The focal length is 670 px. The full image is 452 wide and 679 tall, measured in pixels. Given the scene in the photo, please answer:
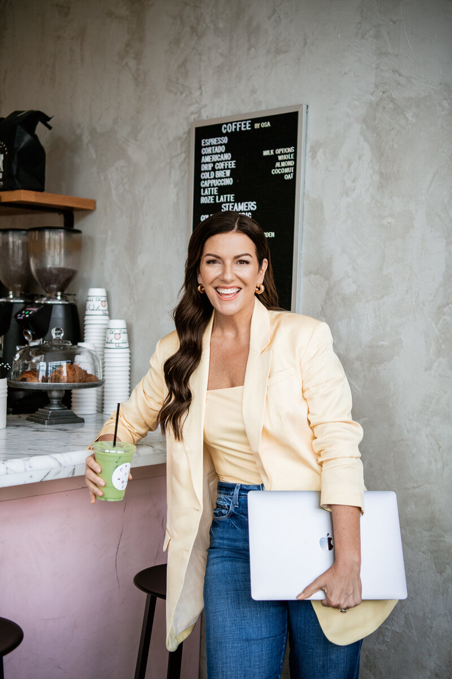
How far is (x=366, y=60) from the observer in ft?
7.04

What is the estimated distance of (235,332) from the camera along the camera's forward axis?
190cm

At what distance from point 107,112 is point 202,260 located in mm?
1467

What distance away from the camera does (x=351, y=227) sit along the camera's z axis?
7.20 feet

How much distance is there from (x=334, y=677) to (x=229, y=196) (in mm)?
1667

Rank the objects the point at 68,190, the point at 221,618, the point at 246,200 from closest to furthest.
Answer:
the point at 221,618 < the point at 246,200 < the point at 68,190

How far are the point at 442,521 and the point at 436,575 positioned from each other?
0.16 m

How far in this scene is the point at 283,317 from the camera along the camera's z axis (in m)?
1.84

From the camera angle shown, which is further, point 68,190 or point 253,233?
point 68,190

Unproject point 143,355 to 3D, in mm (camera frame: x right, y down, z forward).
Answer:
(-353, 66, 2859)

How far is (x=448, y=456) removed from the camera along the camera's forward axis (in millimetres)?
1987

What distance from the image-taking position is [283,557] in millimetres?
1548

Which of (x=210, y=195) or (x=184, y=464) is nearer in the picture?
(x=184, y=464)

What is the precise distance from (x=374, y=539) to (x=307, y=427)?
31 centimetres

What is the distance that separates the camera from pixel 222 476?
1.81 meters

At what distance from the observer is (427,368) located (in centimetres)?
202

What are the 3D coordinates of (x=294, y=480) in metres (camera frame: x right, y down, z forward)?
(0.17, 0.35, 1.68)

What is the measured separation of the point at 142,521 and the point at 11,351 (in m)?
1.04

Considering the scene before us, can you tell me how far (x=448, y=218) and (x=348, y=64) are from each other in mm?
639

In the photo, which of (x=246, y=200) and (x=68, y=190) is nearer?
(x=246, y=200)

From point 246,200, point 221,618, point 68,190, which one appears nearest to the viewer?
point 221,618

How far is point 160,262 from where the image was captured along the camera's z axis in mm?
2801

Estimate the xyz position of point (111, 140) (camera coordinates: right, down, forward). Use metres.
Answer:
(-0.51, -0.89, 2.98)
